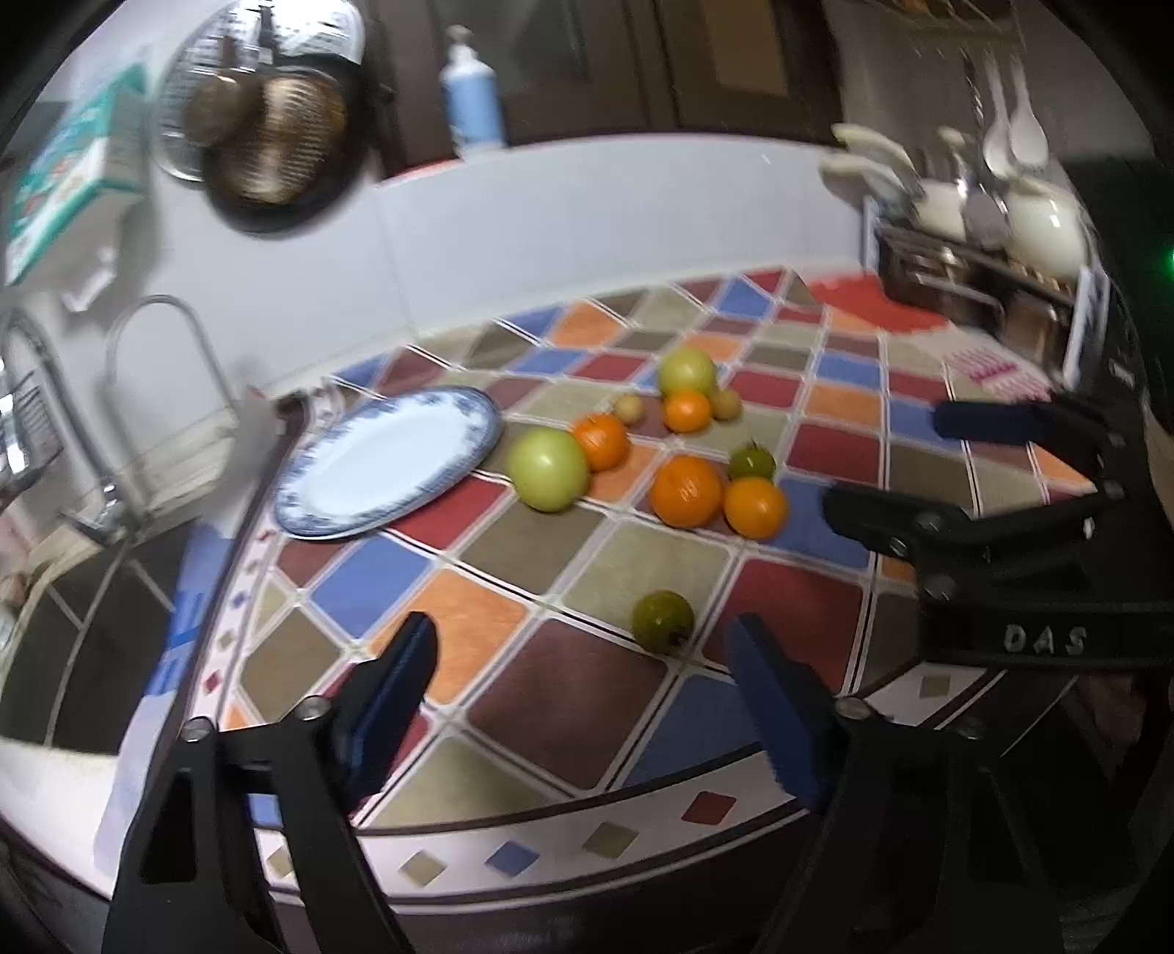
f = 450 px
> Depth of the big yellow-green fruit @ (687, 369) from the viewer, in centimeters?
The camera is 32.9 cm from the big yellow-green fruit @ (687, 369).
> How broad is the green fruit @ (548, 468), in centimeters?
About 4.5 cm, judging by the image.
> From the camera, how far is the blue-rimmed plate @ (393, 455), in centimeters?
I'd estimate 37.1 cm.
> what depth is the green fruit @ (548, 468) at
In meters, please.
Roughly 0.258 m.
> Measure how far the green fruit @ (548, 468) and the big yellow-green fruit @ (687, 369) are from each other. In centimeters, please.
~14.7 cm
